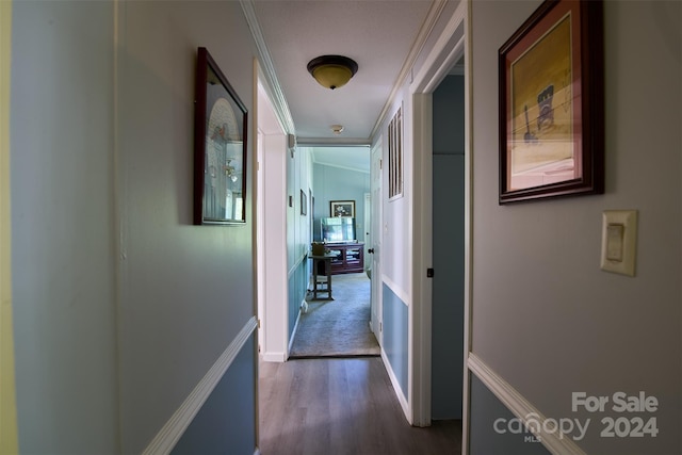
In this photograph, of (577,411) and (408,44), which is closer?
(577,411)

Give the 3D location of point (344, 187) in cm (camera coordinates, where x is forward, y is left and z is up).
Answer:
(891, -10, 110)

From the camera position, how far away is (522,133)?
86 cm

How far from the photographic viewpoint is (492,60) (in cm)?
102

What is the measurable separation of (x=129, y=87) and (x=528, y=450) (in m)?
1.28

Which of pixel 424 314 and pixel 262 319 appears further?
pixel 262 319

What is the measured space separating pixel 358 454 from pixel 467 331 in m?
1.18

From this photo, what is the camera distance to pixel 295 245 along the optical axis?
396 centimetres

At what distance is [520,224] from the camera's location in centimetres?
90

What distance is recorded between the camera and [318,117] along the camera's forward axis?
312cm

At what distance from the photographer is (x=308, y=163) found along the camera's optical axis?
21.2 ft

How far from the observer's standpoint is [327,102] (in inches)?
107

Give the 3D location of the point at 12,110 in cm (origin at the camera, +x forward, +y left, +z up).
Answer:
(44, 44, 16)

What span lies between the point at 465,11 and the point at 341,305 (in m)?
4.47

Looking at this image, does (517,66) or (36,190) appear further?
(517,66)

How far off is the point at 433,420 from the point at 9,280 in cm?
237

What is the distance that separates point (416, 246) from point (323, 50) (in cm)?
129

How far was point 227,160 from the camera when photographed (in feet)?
3.97

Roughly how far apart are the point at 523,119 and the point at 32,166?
3.31 feet

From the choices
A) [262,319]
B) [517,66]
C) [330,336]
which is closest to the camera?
[517,66]

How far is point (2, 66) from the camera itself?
426 mm

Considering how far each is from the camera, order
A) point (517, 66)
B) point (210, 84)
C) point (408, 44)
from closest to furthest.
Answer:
1. point (517, 66)
2. point (210, 84)
3. point (408, 44)

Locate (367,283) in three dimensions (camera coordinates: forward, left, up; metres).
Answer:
(7.09, -0.57, -1.22)
